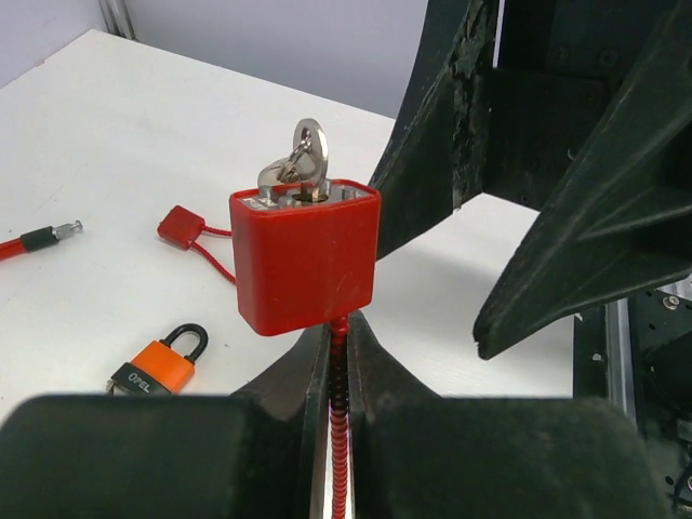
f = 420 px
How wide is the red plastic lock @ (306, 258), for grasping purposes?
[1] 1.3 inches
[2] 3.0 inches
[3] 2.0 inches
1
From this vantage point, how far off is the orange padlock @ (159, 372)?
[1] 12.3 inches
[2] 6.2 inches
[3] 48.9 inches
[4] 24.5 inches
1
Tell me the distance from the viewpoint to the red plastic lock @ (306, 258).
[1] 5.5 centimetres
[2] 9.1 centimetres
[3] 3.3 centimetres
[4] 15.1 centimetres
2
